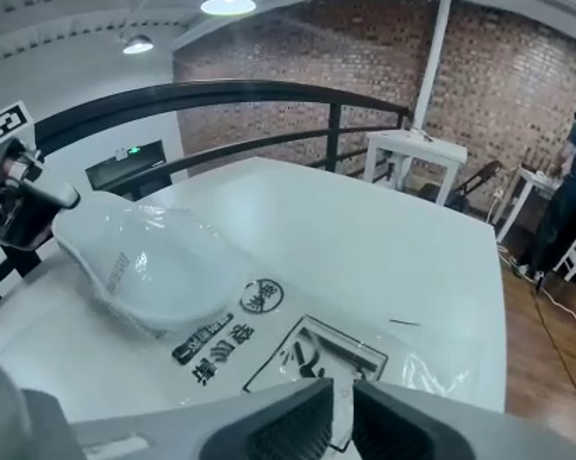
(1) Distance of the surface at (299,104) from the lens?
(A) 1.3 m
(B) 2.0 m
(C) 4.6 m
(D) 3.0 m
Solution: (D) 3.0 m
(2) distance from camera to the surface at (210,141)?
(A) 10.3 m
(B) 4.8 m
(C) 2.2 m
(D) 1.0 m
Solution: (B) 4.8 m
(3) Is the surface at (385,147) more in the foreground than the slipper at (147,263)?
(A) Yes
(B) No
Solution: (B) No
(4) the depth at the surface at (450,146)?
(A) 0.6 m
(B) 1.3 m
Solution: (B) 1.3 m
(5) What distance separates the surface at (186,136) from the camera?
(A) 2.5 m
(B) 5.3 m
Solution: (B) 5.3 m
(6) Could you work out the distance between the surface at (299,104) and the slipper at (147,263)?
(A) 3.4 m
(B) 4.9 m
Solution: (A) 3.4 m
